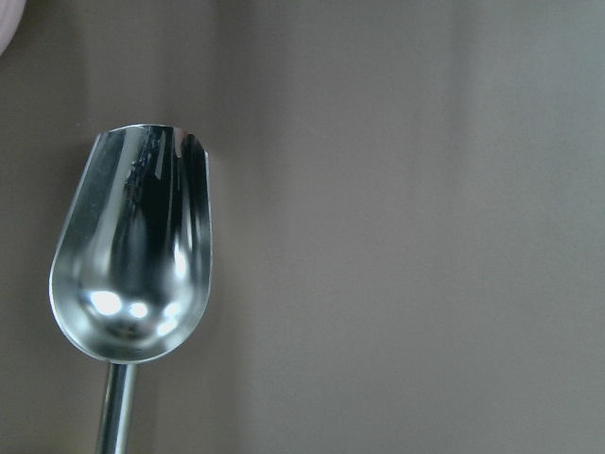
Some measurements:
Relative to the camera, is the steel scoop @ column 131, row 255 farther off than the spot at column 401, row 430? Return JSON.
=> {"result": false}
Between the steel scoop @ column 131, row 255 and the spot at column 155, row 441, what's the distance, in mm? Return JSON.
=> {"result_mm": 148}
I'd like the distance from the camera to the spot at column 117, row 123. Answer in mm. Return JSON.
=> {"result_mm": 288}
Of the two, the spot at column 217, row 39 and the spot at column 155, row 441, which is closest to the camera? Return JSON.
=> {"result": "spot at column 217, row 39"}
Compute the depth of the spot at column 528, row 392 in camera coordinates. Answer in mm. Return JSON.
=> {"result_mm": 312}
